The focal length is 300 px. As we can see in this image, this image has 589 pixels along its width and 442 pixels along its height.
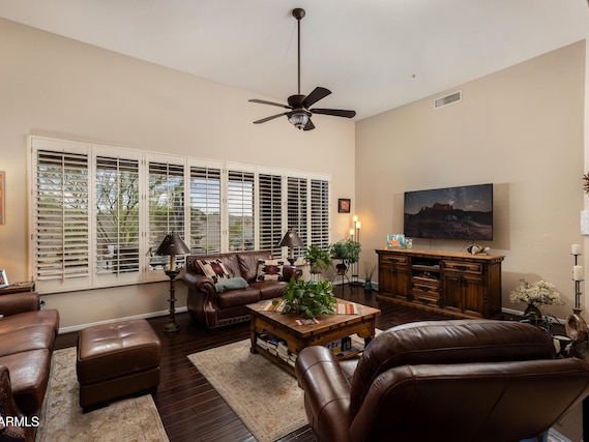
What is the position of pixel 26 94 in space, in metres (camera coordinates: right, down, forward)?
(-3.31, -1.56, 3.73)

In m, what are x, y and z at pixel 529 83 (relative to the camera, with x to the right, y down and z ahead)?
(3.47, -2.03, 4.41)

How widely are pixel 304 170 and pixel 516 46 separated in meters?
3.83

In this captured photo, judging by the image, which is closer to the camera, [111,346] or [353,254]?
[111,346]

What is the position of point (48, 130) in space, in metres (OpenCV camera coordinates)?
(-3.14, -1.15, 3.84)

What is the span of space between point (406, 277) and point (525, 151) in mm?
2652

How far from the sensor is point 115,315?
14.0 feet

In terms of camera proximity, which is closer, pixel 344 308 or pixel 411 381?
pixel 411 381

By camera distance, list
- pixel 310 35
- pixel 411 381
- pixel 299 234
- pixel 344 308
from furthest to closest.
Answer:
pixel 299 234
pixel 310 35
pixel 344 308
pixel 411 381

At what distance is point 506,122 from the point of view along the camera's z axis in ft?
15.3

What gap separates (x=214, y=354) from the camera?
10.7ft

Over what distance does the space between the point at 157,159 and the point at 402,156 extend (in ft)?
15.0

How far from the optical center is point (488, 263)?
4.30m

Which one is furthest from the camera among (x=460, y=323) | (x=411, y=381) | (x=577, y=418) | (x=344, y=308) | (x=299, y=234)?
(x=299, y=234)

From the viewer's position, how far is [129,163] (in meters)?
4.35

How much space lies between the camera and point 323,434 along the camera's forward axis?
1.35 metres

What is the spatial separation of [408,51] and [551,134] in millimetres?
2333

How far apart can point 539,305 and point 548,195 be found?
157cm

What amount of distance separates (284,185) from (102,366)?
427cm

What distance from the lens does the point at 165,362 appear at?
3109mm

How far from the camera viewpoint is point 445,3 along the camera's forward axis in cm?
324

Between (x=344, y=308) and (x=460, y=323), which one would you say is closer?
(x=460, y=323)

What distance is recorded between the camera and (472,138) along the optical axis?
506 centimetres
